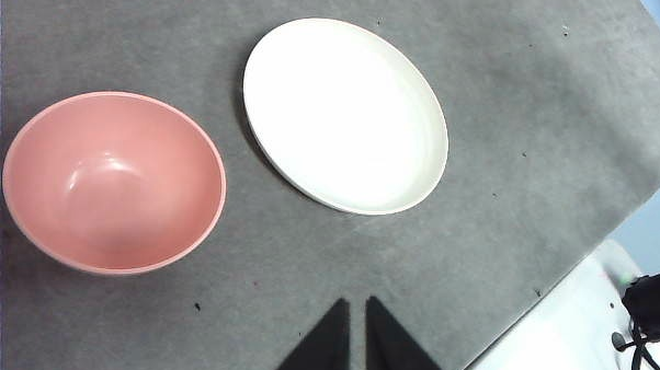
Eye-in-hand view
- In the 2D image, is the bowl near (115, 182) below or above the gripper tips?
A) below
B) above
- B)
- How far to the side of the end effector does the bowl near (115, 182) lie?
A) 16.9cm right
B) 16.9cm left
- B)
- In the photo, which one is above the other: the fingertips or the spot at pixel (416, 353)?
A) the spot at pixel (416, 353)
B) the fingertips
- B)
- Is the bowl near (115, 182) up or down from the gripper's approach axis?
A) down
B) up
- A)
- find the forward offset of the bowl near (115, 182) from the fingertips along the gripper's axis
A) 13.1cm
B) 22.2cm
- B)
